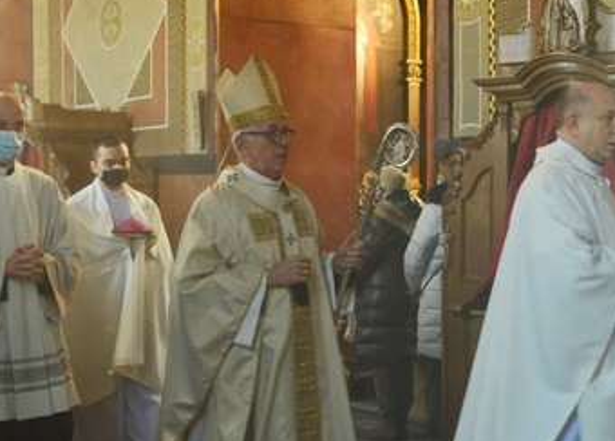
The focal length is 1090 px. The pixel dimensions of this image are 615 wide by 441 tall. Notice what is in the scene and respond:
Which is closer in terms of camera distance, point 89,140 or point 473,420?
point 473,420

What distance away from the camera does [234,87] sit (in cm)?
391

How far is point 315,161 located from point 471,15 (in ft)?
8.99

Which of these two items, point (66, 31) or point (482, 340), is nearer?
point (482, 340)

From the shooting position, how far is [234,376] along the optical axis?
3.73 metres

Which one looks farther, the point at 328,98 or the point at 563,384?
the point at 328,98

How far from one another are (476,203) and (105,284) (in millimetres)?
1920

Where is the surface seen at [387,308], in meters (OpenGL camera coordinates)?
(0.47, -0.52, -6.51)

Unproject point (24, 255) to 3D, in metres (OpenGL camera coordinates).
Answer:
(-1.06, -0.13, -4.03)

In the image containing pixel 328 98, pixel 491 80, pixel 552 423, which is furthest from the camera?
pixel 328 98

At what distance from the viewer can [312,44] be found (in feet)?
29.9

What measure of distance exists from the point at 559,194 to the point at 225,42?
550 centimetres

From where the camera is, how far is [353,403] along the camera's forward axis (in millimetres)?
7485

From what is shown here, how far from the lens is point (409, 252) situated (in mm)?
6168

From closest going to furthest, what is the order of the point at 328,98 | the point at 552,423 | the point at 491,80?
the point at 552,423
the point at 491,80
the point at 328,98

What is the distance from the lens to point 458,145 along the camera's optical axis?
5889 mm

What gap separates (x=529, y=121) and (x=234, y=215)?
180 centimetres

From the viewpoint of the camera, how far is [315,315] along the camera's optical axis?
3910mm

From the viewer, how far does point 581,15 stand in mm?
4927

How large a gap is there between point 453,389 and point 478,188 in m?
1.02

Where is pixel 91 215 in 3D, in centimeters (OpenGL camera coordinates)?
(-113, 2, -562)

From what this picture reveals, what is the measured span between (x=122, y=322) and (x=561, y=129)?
8.51 feet

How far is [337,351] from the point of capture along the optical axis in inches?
155
